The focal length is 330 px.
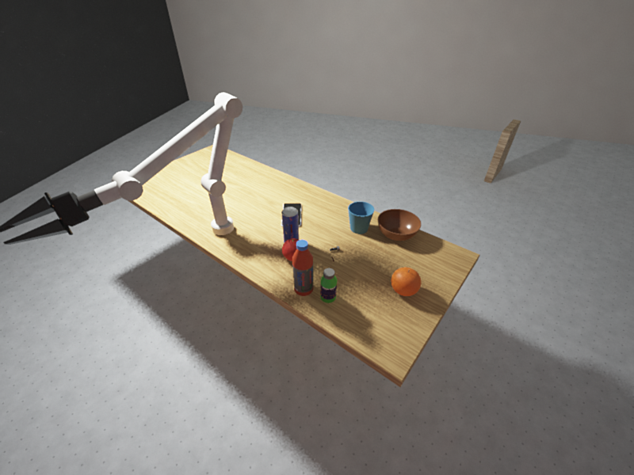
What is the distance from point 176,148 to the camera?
89.4 cm

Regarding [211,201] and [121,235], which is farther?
[121,235]

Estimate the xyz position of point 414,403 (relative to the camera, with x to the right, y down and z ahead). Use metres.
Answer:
(0.389, 0.666, 1.319)

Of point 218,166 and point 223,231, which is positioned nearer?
point 218,166

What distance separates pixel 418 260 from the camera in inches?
42.09

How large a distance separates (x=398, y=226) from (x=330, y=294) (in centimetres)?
43.4

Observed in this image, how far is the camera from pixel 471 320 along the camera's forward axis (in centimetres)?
162.7

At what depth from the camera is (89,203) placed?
81.4cm

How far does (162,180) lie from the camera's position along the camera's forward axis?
145.4 centimetres

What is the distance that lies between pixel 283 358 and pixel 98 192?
1000mm

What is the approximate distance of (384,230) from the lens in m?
1.102

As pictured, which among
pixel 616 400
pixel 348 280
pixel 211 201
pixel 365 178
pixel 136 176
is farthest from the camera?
pixel 365 178

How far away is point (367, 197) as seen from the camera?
248.0cm

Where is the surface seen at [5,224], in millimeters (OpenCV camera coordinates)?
(-718, -30, 759)

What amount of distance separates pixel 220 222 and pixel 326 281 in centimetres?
47.3

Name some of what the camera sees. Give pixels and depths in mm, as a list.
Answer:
- bowl [399, 224]: 1197 mm
- cup [357, 221]: 1124 mm
- bottle [303, 269]: 883 mm
- can [290, 223]: 1048 mm

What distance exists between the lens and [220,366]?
1.436 meters

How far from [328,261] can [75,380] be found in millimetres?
1224
